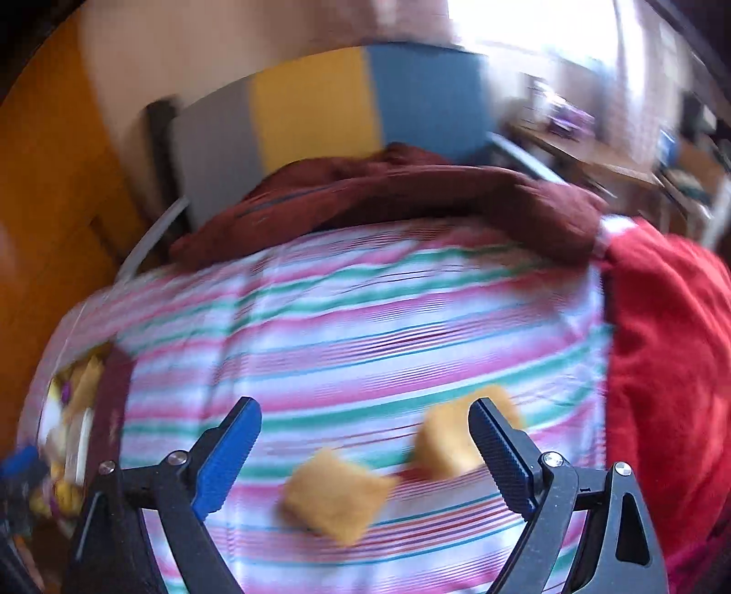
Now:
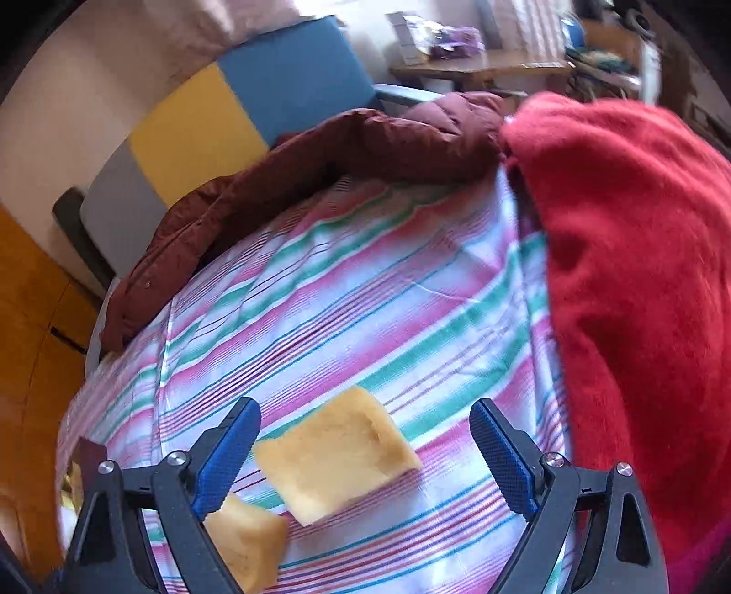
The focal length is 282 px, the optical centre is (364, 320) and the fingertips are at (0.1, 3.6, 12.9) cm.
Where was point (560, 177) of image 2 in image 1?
[637, 293]
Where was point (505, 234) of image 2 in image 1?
[590, 316]
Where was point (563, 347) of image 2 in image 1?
[609, 403]
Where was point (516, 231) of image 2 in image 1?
[599, 317]
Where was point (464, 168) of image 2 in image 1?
[568, 255]
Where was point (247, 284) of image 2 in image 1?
[375, 268]
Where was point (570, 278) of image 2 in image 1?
[624, 359]
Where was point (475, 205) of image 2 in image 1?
[570, 286]
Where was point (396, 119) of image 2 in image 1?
[541, 196]
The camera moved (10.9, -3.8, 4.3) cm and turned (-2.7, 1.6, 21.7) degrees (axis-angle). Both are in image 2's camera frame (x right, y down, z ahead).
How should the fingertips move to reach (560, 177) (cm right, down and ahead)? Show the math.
Same point in image 1: (637, 293)
Lens distortion: too large to triangulate
Estimated depth ≈ 14.9 cm
Right of the camera ≈ 14.4 cm
Down from the camera ≈ -10.4 cm
Offset = (right, down, depth) - fingertips = (14.4, -10.4, 14.9) - (0.1, 3.6, 12.9) = (14.3, -14.0, 2.0) cm
Between the fingers? no
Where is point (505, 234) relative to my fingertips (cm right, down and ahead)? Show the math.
Same point in image 1: (590, 316)
Lens distortion: too large to triangulate
Estimated depth ≈ 20.1 cm
Right of the camera ≈ 11.5 cm
Down from the camera ≈ -7.0 cm
Offset = (right, down, depth) - fingertips = (11.5, -7.0, 20.1) - (0.1, 3.6, 12.9) = (11.4, -10.6, 7.2) cm
Between the fingers? no
